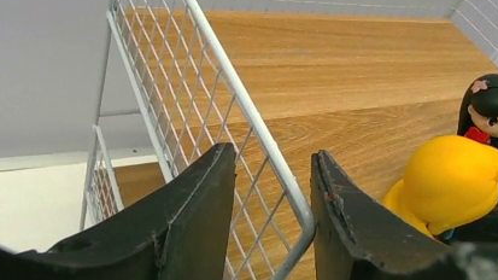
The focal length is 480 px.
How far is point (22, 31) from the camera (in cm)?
49.9
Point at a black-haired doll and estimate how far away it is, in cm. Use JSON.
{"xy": [494, 112], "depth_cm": 24.2}
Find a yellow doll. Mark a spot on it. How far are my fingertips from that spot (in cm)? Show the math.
Where the fingertips would meet: pixel (270, 157), depth: about 14.9 cm
Yellow doll: pixel (451, 187), depth: about 19.0 cm
Ahead = object depth - fingertip depth = 19.0 - 14.9 = 4.1 cm
Right of the fingertips: about 7.1 cm
Down from the fingertips: about 1.7 cm
Distance = sqrt(ahead^2 + right^2 + down^2) = sqrt(4.1^2 + 7.1^2 + 1.7^2) = 8.4 cm
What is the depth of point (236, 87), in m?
0.15
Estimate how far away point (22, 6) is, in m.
0.48
